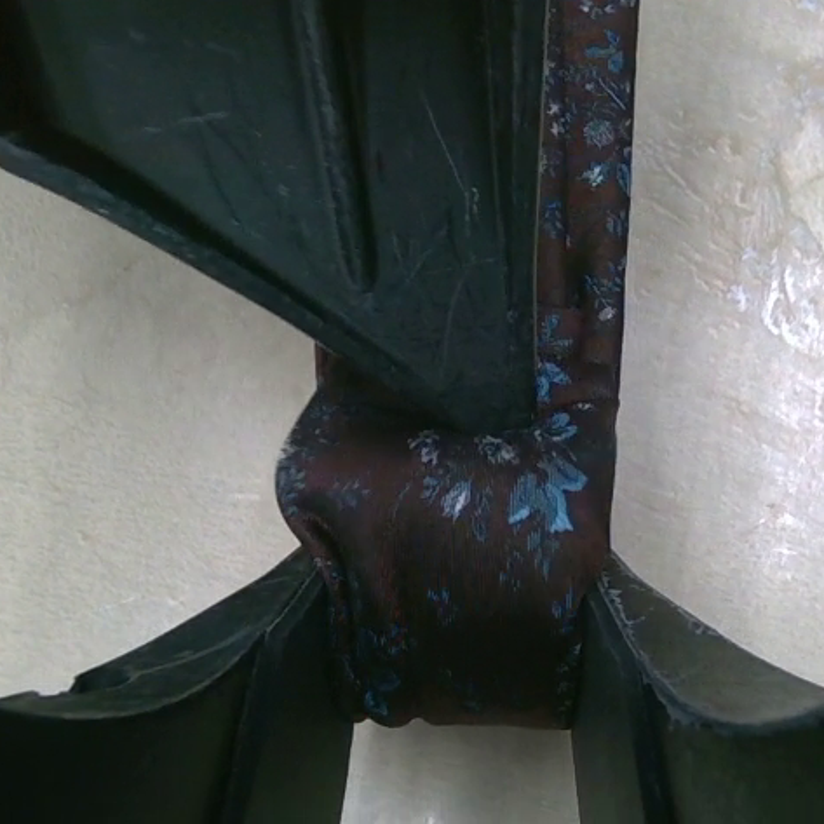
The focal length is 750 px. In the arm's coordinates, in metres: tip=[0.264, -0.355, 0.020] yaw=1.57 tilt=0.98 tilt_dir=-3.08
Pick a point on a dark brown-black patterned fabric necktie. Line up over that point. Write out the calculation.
Dark brown-black patterned fabric necktie: pixel (448, 523)
Spot straight below the gripper: (465, 533)
Gap right in the image ≈ 0.002 m
Gap up in the image ≈ 0.002 m
Image right, in the arm's axes = (cos(yaw), sin(yaw)) = (cos(1.57), sin(1.57)) = (0.001, 1.000)
Image up, in the arm's axes = (-sin(yaw), cos(yaw)) = (-1.000, 0.001)
Move = gap right × image right + gap up × image up = 0.002 × (0.001, 1.000) + 0.002 × (-1.000, 0.001) = (-0.002, 0.002) m
Target = tip + move = (0.264, -0.355) + (-0.002, 0.002) = (0.262, -0.353) m
Length of the move = √((-0.002)² + 0.002²) = 0.003 m
Already lined up (within 0.02 m)? 0.003 < 0.02, so yes
